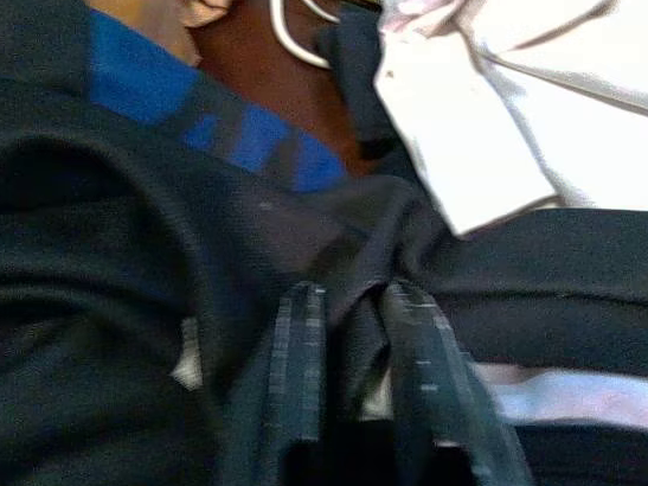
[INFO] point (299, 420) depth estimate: 6.3cm
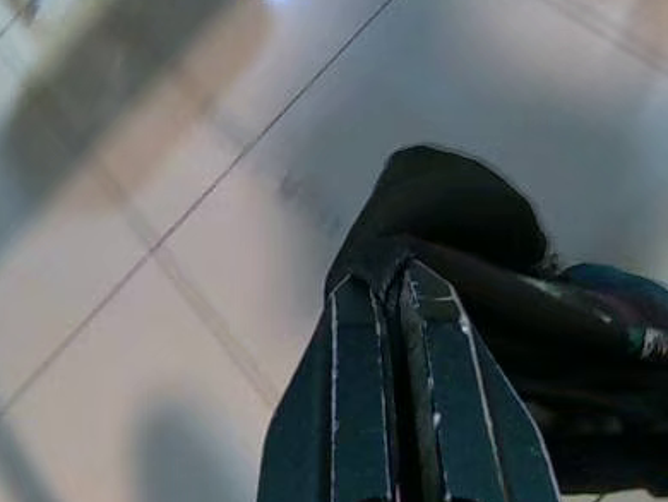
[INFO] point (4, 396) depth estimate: 99.3cm
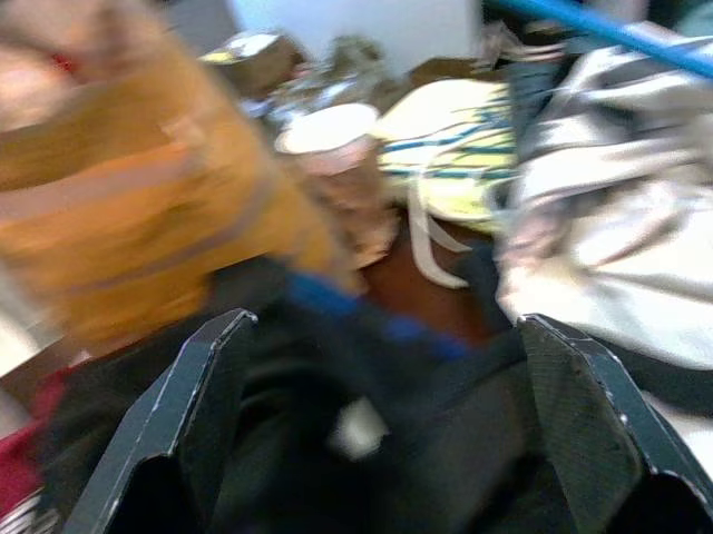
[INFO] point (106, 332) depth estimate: 25.5cm
